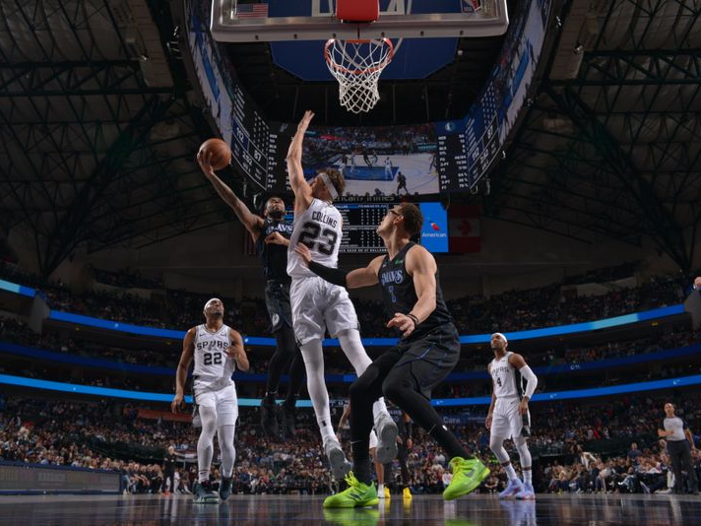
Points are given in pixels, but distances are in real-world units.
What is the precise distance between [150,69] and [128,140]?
5.96 meters

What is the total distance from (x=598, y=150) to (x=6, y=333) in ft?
85.1

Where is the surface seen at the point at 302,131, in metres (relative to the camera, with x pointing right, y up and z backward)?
(-0.44, 1.21, -5.96)

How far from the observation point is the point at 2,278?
28.6m

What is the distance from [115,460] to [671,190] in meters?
26.7

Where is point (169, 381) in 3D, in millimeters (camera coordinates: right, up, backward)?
(-10048, -6598, -35974)

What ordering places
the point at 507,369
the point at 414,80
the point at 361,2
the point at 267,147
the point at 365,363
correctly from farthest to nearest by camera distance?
1. the point at 414,80
2. the point at 267,147
3. the point at 507,369
4. the point at 361,2
5. the point at 365,363

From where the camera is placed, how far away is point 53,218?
31.8 metres

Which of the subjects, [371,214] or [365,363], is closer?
[365,363]

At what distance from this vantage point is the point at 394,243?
4.95 m

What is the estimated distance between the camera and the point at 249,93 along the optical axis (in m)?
27.0

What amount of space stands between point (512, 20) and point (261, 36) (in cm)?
1537

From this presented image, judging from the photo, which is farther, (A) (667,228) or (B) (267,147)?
(A) (667,228)

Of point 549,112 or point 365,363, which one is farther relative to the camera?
point 549,112

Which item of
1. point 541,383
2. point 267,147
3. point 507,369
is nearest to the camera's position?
point 507,369

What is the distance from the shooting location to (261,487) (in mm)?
23088

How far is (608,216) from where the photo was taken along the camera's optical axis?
32.2 m

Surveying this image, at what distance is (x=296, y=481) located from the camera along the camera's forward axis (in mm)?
24134

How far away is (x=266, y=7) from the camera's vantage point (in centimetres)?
732

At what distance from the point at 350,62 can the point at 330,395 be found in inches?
907

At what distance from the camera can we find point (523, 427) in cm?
896

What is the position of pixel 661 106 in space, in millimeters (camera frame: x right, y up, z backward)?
(11642, 5849, -24472)

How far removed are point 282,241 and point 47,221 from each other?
30.1 metres
